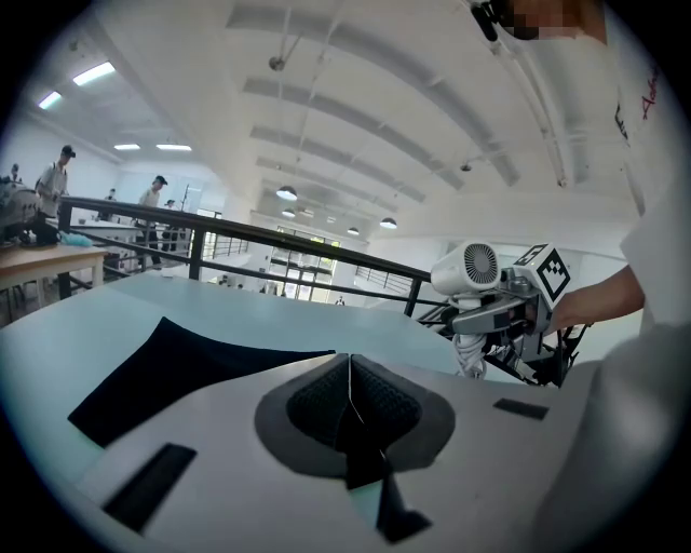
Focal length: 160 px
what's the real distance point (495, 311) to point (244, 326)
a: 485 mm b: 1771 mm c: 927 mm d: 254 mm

a: 485 mm

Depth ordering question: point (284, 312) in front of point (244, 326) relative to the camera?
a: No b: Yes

a: No

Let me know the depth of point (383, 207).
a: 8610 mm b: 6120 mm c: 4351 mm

b: 6120 mm

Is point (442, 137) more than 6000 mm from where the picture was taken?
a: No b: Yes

a: No

